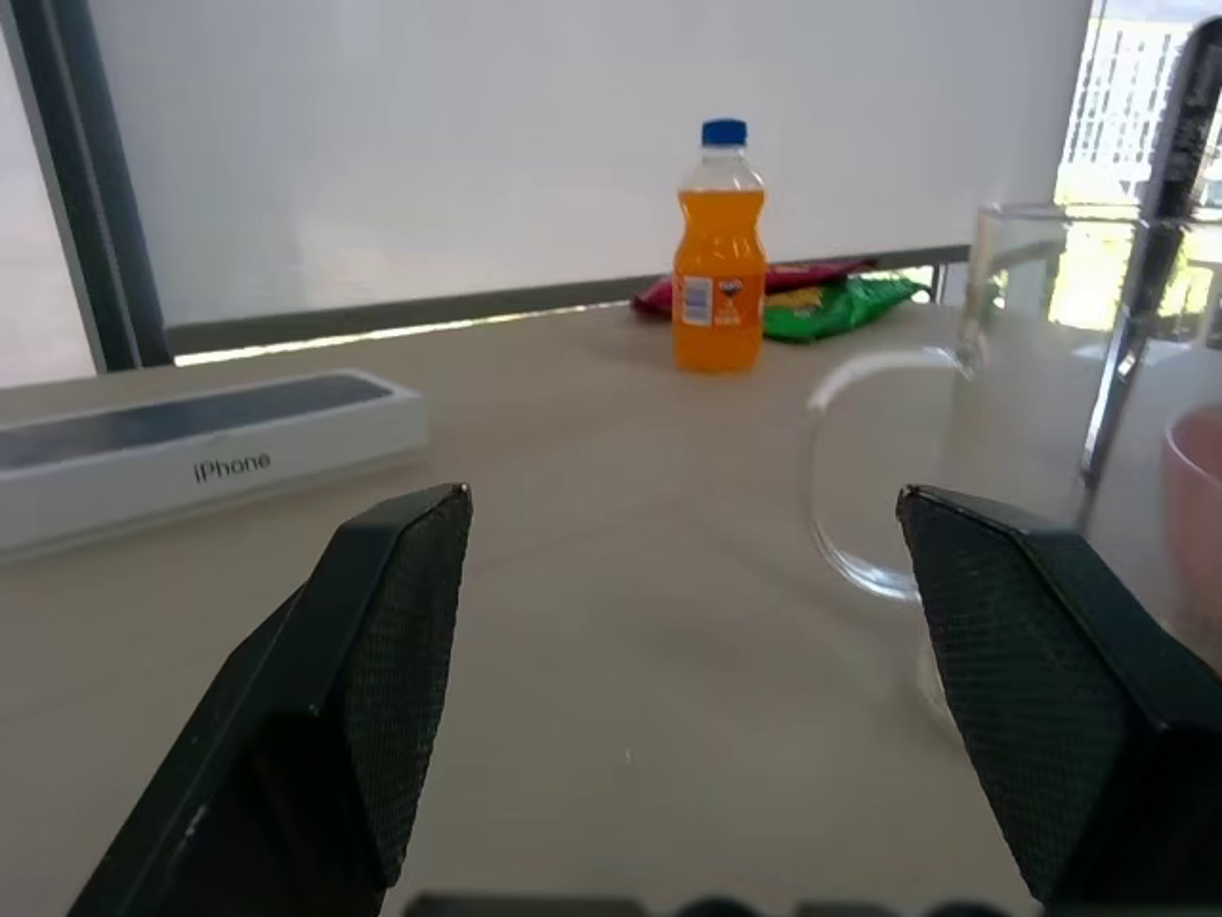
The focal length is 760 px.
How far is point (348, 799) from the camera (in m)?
0.06
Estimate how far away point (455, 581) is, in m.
0.10
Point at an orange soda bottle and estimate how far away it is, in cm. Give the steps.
Position in the image: (718, 258)
Endpoints: (714, 371), (729, 120)
Size in the image = √((729 - 714)² + (371 - 120)²) = 251 px
Physical size ≈ 16.2 cm
Depth = focal length × physical size / size in the image = 760 × 16.2 / 251 = 49.1 cm
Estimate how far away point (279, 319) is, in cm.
71.0
